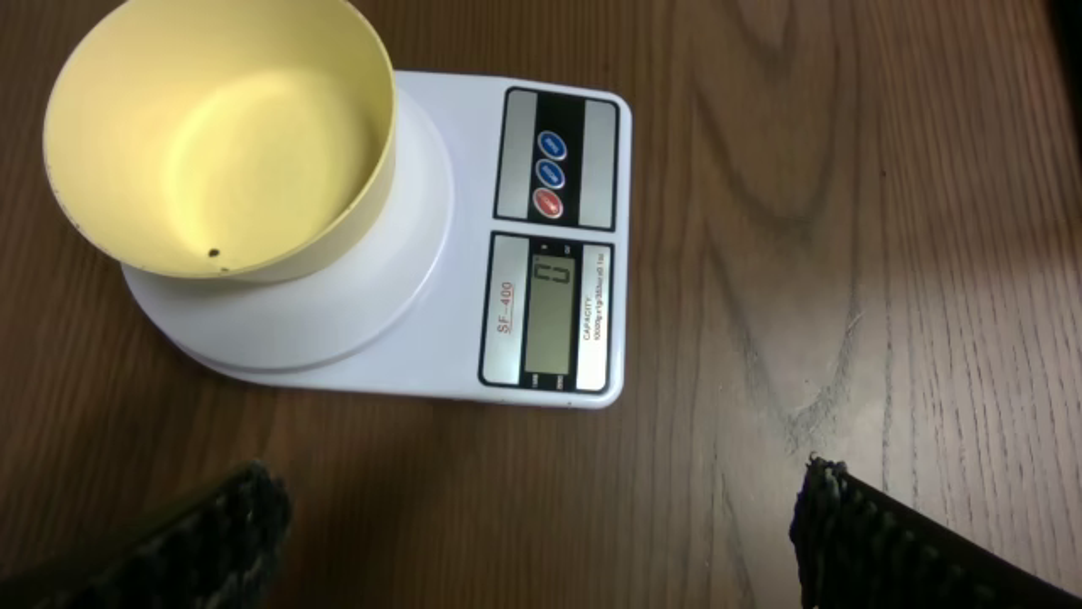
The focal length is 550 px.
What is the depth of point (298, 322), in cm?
21.6
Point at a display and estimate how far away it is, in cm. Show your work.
Position in the image: (550, 322)
Endpoints: (546, 372), (554, 257)
Size in pixels = √((554 - 546)² + (372 - 257)²) = 115 px
True size ≈ 5.1 cm
Distance = focal length · true size / size in pixels = 550 · 5.1 / 115 = 24.4 cm
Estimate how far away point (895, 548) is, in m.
0.074
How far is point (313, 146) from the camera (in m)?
0.227
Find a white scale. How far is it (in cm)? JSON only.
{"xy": [467, 310], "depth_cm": 23.6}
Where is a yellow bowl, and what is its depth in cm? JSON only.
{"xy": [220, 117], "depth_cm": 22.9}
